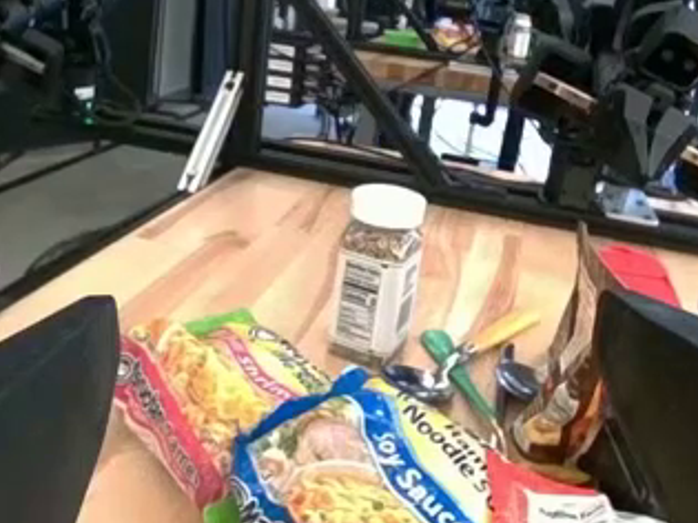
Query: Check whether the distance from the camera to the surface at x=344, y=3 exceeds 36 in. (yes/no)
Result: yes
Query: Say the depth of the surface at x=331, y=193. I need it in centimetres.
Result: 76.6
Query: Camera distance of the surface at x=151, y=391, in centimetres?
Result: 33.9
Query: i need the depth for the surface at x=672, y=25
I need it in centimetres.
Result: 52.2
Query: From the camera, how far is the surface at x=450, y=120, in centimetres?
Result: 237.7
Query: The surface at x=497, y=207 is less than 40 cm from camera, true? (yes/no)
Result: no
